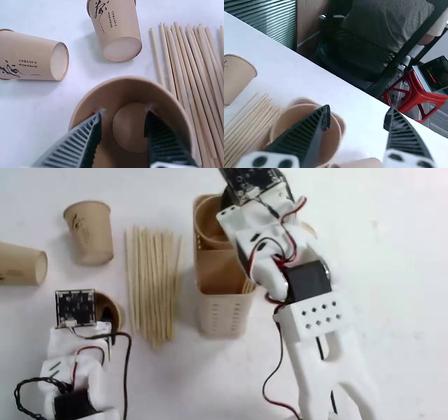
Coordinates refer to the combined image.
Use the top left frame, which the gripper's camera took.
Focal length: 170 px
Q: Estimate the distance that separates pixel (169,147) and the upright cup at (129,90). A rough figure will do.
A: 0.06 metres
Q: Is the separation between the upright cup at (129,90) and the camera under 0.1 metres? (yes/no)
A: no
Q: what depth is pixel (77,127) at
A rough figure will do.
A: 0.11 metres
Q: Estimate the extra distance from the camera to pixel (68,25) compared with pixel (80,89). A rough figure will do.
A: 0.08 metres
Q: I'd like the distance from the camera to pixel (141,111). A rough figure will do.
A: 0.16 metres
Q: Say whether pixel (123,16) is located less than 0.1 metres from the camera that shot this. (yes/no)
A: no
